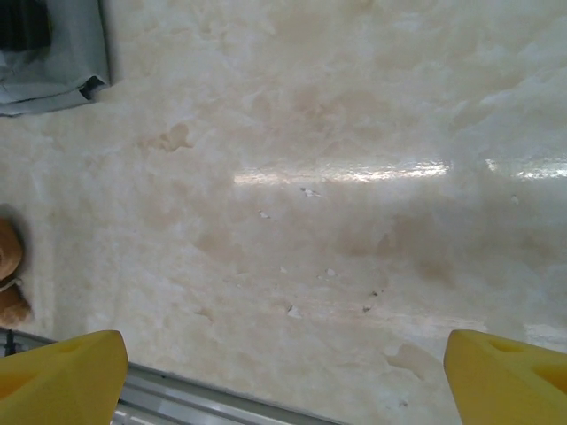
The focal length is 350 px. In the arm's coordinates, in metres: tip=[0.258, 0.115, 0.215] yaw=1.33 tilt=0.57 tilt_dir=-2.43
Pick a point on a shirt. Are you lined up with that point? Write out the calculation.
Shirt: at (53, 62)
Spot straight below the gripper: (404, 229)
Offset right in the picture ≈ -0.378 m
Offset up in the picture ≈ 0.170 m
Picture right, in the arm's axes = (cos(yaw), sin(yaw)) = (cos(1.33), sin(1.33)) = (0.238, 0.971)
Picture up, in the arm's axes = (-sin(yaw), cos(yaw)) = (-0.971, 0.238)
Move = offset right × picture right + offset up × picture up = -0.378 × (0.238, 0.971) + 0.170 × (-0.971, 0.238) = (-0.255, -0.327) m
Target = tip + move = (0.258, 0.115) + (-0.255, -0.327) = (0.003, -0.212) m
Distance to move = √((-0.255)² + (-0.327)²) = 0.415 m
Lined up (within 0.02 m)? 0.415 ≥ 0.02, so no
